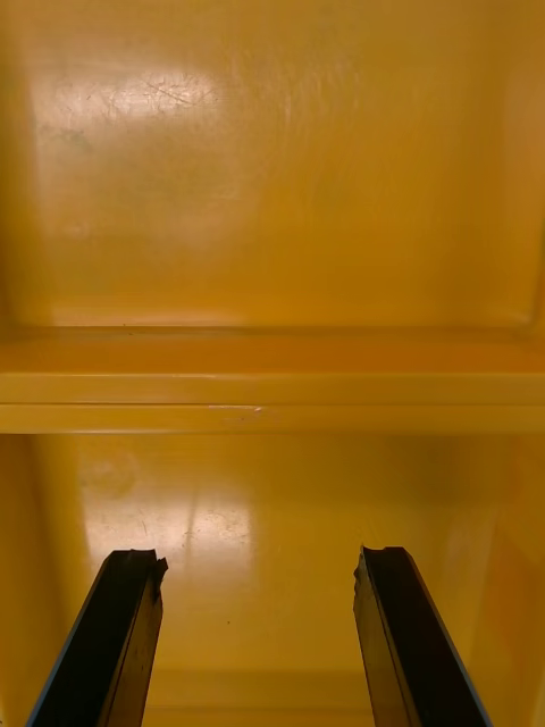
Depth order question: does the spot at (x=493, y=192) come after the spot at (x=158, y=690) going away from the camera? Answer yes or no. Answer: no
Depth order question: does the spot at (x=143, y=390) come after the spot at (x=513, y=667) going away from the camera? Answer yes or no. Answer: no
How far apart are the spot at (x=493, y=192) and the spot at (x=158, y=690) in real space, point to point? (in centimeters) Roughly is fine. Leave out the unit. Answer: 41
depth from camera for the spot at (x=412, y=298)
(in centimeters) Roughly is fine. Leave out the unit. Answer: 25
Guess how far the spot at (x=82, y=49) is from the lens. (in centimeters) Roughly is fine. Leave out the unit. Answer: 22
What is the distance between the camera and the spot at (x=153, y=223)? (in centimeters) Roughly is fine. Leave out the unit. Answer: 24
